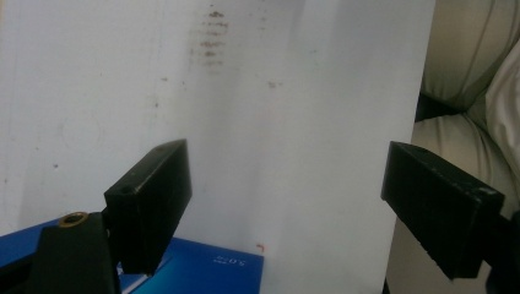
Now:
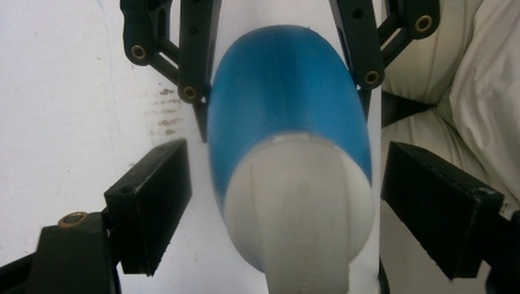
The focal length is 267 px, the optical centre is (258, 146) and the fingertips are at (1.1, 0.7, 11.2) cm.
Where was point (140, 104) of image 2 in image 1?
[187, 22]
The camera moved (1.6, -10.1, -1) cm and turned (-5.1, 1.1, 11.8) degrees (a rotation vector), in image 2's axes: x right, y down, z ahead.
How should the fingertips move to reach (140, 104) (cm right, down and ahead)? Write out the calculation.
Same point in image 1: (187, 22)
Lens distortion: small
Corrected for the turn = (187, 22) rotated by (5.1, -1.1, -11.8) degrees = (151, 10)
Shift in y = 10 − 104 = -94 px
Pixels from centre = 10 − 146 = -136 px
Depth = (focal length × move down − pixels from centre × move ahead) ÷ shift = (267 × (-10.1) − (-136) × (-1)) ÷ (-94) = (-2696.7 − 136) ÷ (-94) = -2832.7 ÷ (-94) = 30.1 cm
Right of the camera ≈ -13.5 cm
Down from the camera ≈ -4.8 cm
From the fingertips = (right, down, depth) − fingertips = (-13.5, -4.8, 30.1) − (1.1, 0.7, 11.2) = (-14.6, -5.5, 18.9) cm
Between the fingers? no
